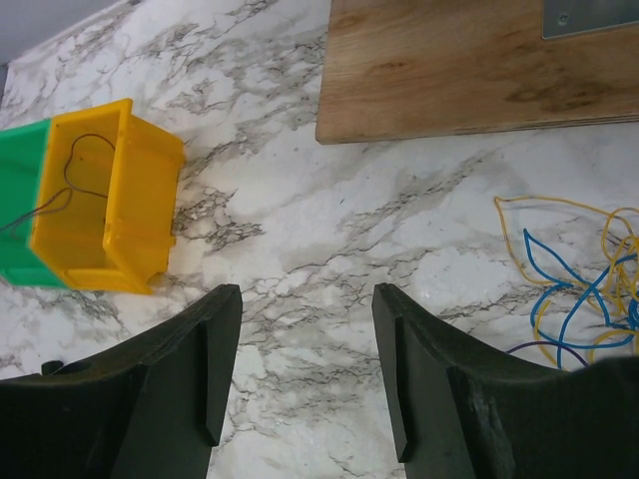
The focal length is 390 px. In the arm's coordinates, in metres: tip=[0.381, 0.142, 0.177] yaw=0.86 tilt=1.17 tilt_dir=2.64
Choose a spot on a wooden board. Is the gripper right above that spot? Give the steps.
Wooden board: pixel (415, 67)
Going straight down, the gripper lands at: (412, 314)
Gap right in the picture ≈ 0.021 m
Gap up in the picture ≈ 0.190 m
Picture right, in the arm's axes = (cos(yaw), sin(yaw)) = (cos(0.86), sin(0.86)) = (0.652, 0.758)
Picture up, in the arm's axes = (-sin(yaw), cos(yaw)) = (-0.758, 0.652)
Move = gap right × picture right + gap up × picture up = 0.021 × (0.652, 0.758) + 0.190 × (-0.758, 0.652) = (-0.130, 0.140) m
Target = tip + move = (0.381, 0.142) + (-0.130, 0.140) = (0.251, 0.282) m
Distance to move = √((-0.130)² + 0.140²) = 0.191 m
Lined up (within 0.02 m)? 0.191 ≥ 0.02, so no
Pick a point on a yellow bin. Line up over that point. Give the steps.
Yellow bin: pixel (107, 241)
Going straight down, the gripper lands at: (412, 314)
Gap right in the picture ≈ -0.240 m
Gap up in the picture ≈ 0.067 m
Picture right, in the arm's axes = (cos(yaw), sin(yaw)) = (cos(0.86), sin(0.86)) = (0.652, 0.758)
Picture up, in the arm's axes = (-sin(yaw), cos(yaw)) = (-0.758, 0.652)
Move = gap right × picture right + gap up × picture up = -0.240 × (0.652, 0.758) + 0.067 × (-0.758, 0.652) = (-0.207, -0.138) m
Target = tip + move = (0.381, 0.142) + (-0.207, -0.138) = (0.174, 0.004) m
Distance to move = √((-0.207)² + (-0.138)²) = 0.249 m
Already lined up (within 0.02 m)? 0.249 ≥ 0.02, so no
